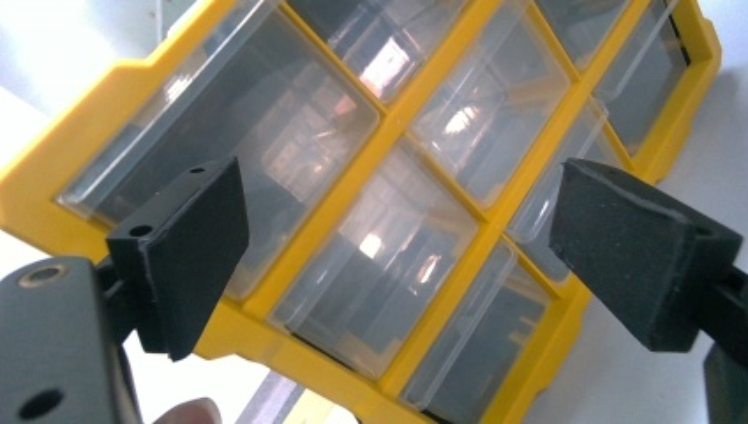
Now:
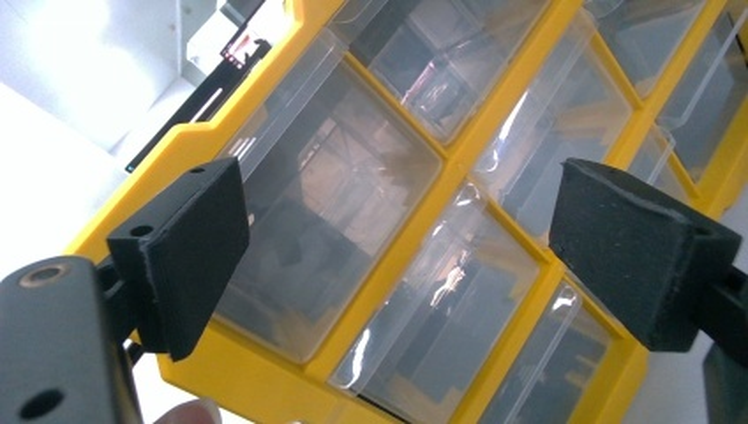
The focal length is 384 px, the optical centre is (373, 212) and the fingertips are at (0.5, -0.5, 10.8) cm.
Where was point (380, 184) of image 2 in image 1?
[316, 135]
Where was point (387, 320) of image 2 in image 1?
[322, 268]
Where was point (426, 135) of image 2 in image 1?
[364, 89]
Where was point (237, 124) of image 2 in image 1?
[174, 62]
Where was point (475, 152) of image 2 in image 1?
[413, 110]
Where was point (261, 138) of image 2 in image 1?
[196, 77]
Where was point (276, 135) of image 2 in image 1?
[210, 74]
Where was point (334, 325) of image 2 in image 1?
[270, 267]
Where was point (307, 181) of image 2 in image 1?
[243, 126]
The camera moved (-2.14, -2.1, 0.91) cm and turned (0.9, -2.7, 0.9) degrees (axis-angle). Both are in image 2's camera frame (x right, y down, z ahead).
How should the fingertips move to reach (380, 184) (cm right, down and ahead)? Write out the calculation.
Same point in image 1: (316, 135)
Lens distortion: small
With the camera's turn undone = (316, 135) rotated by (-0.9, 2.7, -0.9) degrees = (333, 142)
Parallax in x = 333 − 380 = -47 px
Pixels from centre = 333 − 373 = -40 px
Depth = (focal length × move right − pixels from centre × move ahead) ÷ parallax = (384 × (-2.14) − (-40) × 0.91) ÷ (-47) = (-821.76 − (-36.4)) ÷ (-47) = -785.36 ÷ (-47) = 16.7 cm
Right of the camera = (x − centre x) × depth ÷ focal length = (380 − 373) × 16.7 ÷ 384 = 0.3 cm
Down from the camera = (y − centre y) × depth ÷ focal length = (184 − 212) × 16.7 ÷ 384 = -1.2 cm
Offset = (right, down, depth) − fingertips = (0.3, -1.2, 16.7) − (0.5, -0.5, 10.8) = (-0.2, -0.7, 5.9) cm
Is that point where the fingertips would close? no
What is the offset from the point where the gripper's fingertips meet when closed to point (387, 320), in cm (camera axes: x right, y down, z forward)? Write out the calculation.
Same point in image 1: (322, 268)
Lens distortion: small
With the camera's turn undone = (322, 268) rotated by (-0.9, 2.7, -0.9) degrees = (341, 275)
Parallax in x = 341 − 387 = -46 px
Pixels from centre = 341 − 373 = -32 px
Depth = (focal length × move right − pixels from centre × move ahead) ÷ parallax = (384 × (-2.14) − (-32) × 0.91) ÷ (-46) = (-821.76 − (-29.12)) ÷ (-46) = -792.64 ÷ (-46) = 17.2 cm
Right of the camera = (x − centre x) × depth ÷ focal length = (387 − 373) × 17.2 ÷ 384 = 0.6 cm
Down from the camera = (y − centre y) × depth ÷ focal length = (320 − 212) × 17.2 ÷ 384 = 4.8 cm
Offset = (right, down, depth) − fingertips = (0.6, 4.8, 17.2) − (0.5, -0.5, 10.8) = (0.1, 5.3, 6.4) cm
Is that point where the fingertips would close? no
